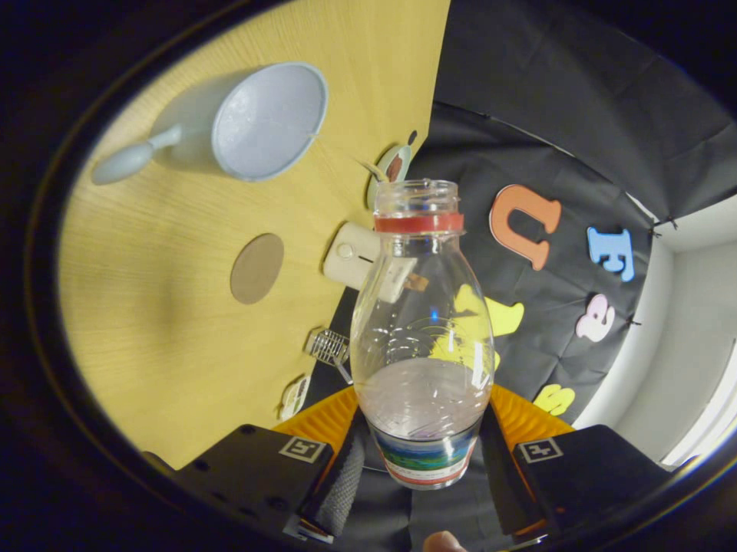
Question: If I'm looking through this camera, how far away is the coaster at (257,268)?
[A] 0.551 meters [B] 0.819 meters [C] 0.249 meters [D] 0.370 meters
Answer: D

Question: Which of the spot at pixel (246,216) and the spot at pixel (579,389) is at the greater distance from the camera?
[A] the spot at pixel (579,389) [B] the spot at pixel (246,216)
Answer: A

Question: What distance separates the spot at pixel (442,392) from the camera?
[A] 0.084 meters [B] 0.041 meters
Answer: A

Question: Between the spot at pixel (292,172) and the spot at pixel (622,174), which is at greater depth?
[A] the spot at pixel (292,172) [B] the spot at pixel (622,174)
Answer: B

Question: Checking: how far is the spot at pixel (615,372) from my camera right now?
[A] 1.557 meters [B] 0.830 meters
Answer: B

